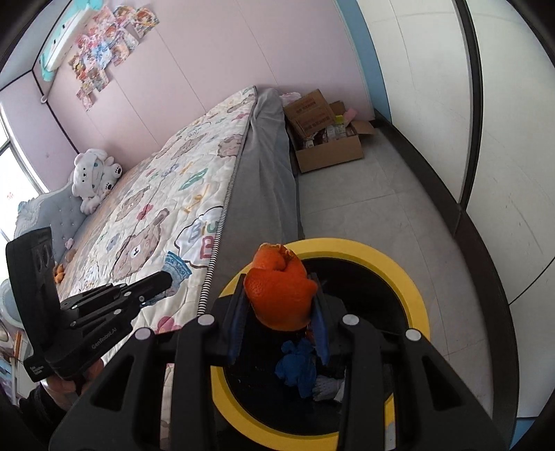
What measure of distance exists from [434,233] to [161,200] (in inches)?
41.34

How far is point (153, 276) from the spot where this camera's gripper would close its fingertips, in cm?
12.8

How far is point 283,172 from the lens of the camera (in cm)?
79.6

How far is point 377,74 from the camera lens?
2.944 feet

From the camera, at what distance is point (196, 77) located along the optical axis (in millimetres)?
1234

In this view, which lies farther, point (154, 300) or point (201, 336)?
point (154, 300)

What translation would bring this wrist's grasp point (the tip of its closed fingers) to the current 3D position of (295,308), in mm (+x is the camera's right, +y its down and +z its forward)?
(7, 4, -31)

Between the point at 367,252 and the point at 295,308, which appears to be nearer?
the point at 295,308

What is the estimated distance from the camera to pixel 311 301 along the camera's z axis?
0.10 m

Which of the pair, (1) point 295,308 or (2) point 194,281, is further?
(2) point 194,281

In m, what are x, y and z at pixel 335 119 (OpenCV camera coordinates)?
(0.371, -0.698, 1.248)

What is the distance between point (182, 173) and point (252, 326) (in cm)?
57.3

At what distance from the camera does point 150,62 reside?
1.08 metres

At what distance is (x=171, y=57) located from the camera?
1078mm

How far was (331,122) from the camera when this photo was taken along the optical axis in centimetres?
126.5

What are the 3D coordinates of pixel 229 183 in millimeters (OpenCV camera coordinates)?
(-112, -94, 467)

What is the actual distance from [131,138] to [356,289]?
2234 millimetres

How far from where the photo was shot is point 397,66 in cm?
62.4

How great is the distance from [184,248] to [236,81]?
1.43 metres

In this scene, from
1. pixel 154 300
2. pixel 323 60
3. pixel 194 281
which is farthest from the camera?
pixel 323 60

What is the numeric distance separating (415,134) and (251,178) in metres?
0.81

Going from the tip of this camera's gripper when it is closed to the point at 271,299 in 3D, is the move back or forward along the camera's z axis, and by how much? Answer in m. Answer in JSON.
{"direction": "back", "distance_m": 0.030}

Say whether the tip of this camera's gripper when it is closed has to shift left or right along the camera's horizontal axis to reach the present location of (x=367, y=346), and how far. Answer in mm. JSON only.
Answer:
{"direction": "right", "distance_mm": 29}

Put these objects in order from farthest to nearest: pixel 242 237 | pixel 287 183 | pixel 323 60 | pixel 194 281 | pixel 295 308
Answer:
pixel 323 60
pixel 287 183
pixel 242 237
pixel 194 281
pixel 295 308

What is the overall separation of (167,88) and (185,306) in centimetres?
174.9

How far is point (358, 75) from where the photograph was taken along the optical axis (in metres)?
1.16

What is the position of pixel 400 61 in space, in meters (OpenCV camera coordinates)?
(0.504, -0.679, 0.579)
